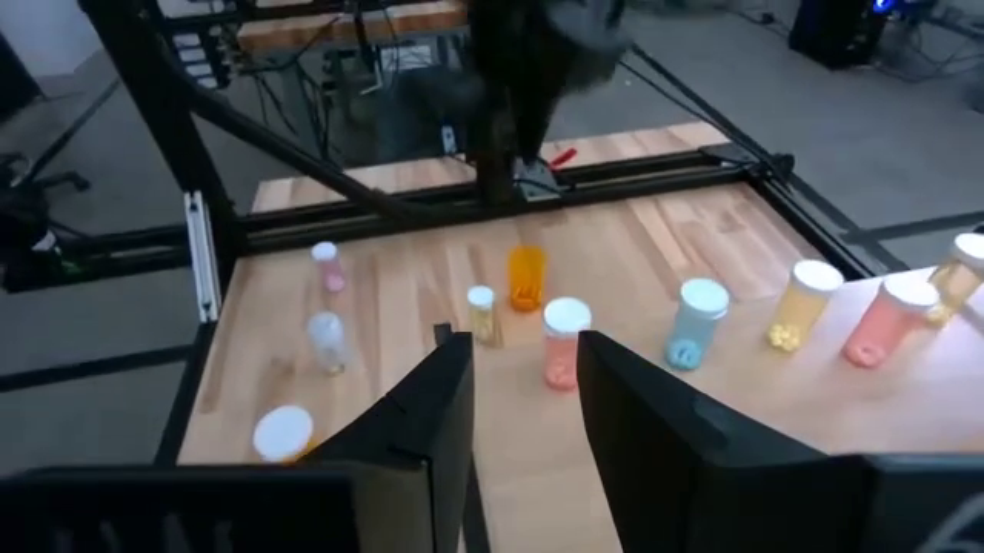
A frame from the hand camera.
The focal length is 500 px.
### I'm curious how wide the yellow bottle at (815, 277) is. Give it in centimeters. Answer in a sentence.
To fit around the yellow bottle at (815, 277), the fingers should spread 2.4 centimeters.

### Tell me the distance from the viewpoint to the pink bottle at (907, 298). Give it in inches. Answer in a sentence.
Along the camera's viewing axis, the pink bottle at (907, 298) is 10.9 inches out.

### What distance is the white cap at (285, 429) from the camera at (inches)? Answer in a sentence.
Measured from the camera, the white cap at (285, 429) is 15.6 inches away.

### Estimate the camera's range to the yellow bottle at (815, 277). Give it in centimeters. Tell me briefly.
The depth of the yellow bottle at (815, 277) is 29.3 centimeters.

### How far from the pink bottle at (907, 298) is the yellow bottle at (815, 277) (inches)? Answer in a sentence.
The distance of the yellow bottle at (815, 277) from the pink bottle at (907, 298) is about 1.8 inches.

